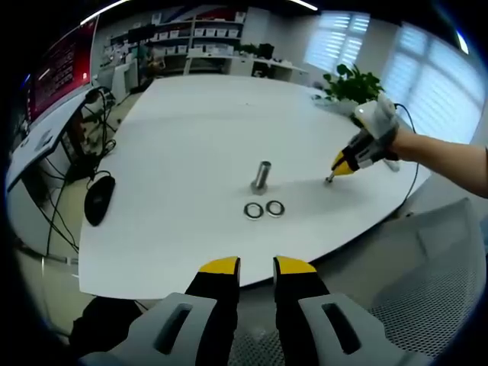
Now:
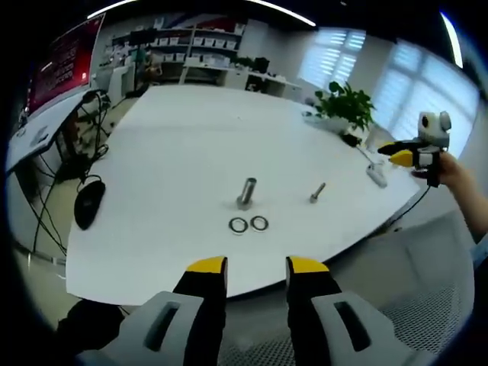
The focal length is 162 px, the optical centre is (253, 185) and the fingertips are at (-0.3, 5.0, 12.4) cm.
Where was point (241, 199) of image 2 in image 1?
[255, 184]
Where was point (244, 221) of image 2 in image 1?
[259, 206]
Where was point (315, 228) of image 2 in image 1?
[330, 213]
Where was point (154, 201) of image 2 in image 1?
[165, 192]
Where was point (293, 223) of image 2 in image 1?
[308, 208]
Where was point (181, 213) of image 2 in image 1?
[194, 203]
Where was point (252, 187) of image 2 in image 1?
[267, 170]
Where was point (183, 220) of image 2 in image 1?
[196, 210]
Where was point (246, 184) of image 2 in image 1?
[260, 168]
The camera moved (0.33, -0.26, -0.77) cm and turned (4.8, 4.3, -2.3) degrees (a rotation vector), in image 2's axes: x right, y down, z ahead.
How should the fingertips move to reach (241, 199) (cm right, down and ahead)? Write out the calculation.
Match in image 1: (255, 184)
Lens distortion: small
Corrected for the turn = (255, 184) rotated by (-4.8, -4.3, 2.3) degrees = (243, 197)
Disparity in x = 243 - 241 = 2 px, too small to triangulate
Depth: about 32.5 cm
Right of the camera = (x - centre x) * depth / focal length = (241 - 253) * 32.5 / 162 = -2.4 cm
Down from the camera = (y - centre y) * depth / focal length = (199 - 185) * 32.5 / 162 = 2.8 cm
From the fingertips = (right, down, depth) - fingertips = (-2.4, 2.8, 32.5) - (-0.3, 5.0, 12.4) = (-2.1, -2.2, 20.1) cm
Between the fingers? no
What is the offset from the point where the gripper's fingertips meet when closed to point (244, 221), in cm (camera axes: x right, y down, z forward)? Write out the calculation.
Match in image 1: (259, 206)
Lens distortion: small
Corrected for the turn = (259, 206) rotated by (-4.8, -4.3, 2.3) degrees = (246, 220)
Disparity in x = 246 - 244 = 2 px, too small to triangulate
Depth: about 30.3 cm
Right of the camera = (x - centre x) * depth / focal length = (244 - 253) * 30.3 / 162 = -1.7 cm
Down from the camera = (y - centre y) * depth / focal length = (221 - 185) * 30.3 / 162 = 6.7 cm
From the fingertips = (right, down, depth) - fingertips = (-1.7, 6.7, 30.3) - (-0.3, 5.0, 12.4) = (-1.4, 1.7, 17.9) cm
Between the fingers? no
